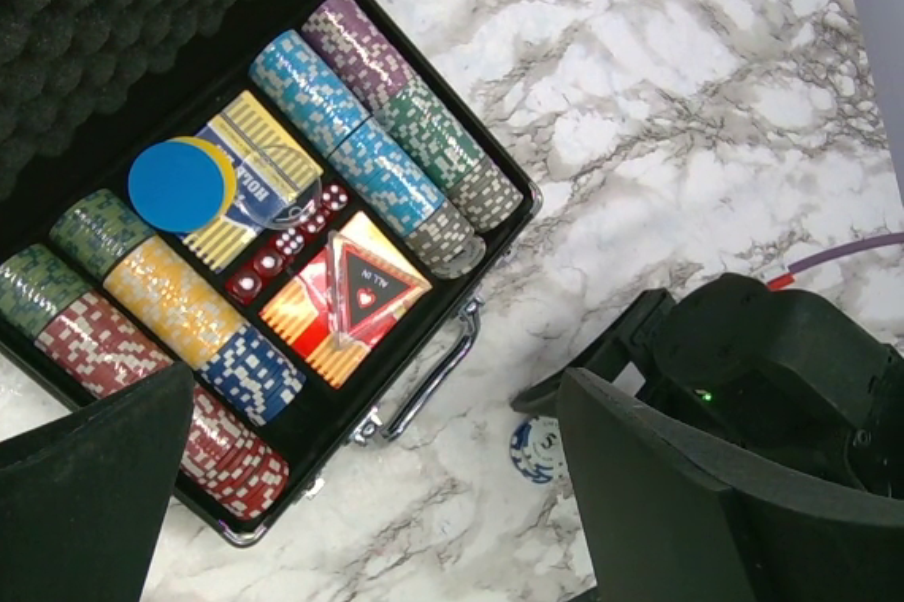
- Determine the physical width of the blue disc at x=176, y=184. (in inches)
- The true width of the blue disc at x=176, y=184 is 2.0 inches.
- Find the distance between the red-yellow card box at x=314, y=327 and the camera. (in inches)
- The distance from the camera to the red-yellow card box at x=314, y=327 is 14.6 inches.
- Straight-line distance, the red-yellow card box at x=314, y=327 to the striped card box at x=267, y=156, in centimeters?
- The red-yellow card box at x=314, y=327 and the striped card box at x=267, y=156 sit about 10.5 centimeters from each other.
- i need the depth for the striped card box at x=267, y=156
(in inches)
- The distance between the lens and the striped card box at x=267, y=156 is 14.4 inches.
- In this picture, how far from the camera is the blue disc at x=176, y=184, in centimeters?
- The distance from the camera to the blue disc at x=176, y=184 is 33.8 centimeters.
